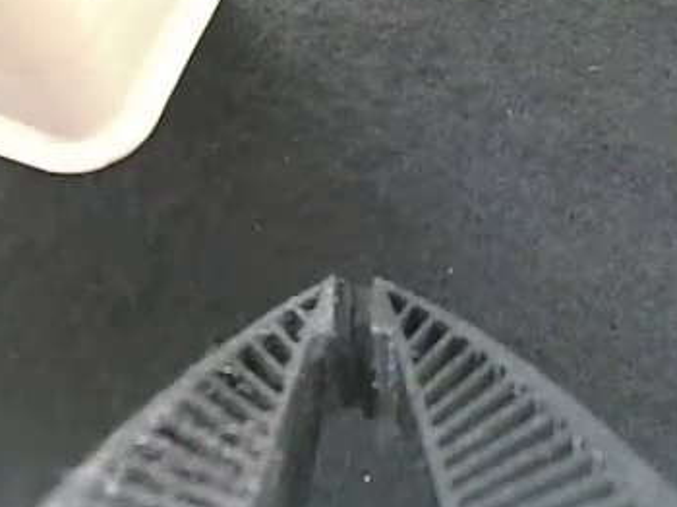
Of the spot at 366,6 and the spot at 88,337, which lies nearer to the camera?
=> The spot at 88,337.
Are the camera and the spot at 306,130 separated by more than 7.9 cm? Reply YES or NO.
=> YES.
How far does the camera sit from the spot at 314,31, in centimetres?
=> 19.9 cm.
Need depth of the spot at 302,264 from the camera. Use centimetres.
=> 17.9 cm.
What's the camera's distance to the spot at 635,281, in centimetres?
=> 17.6 cm.
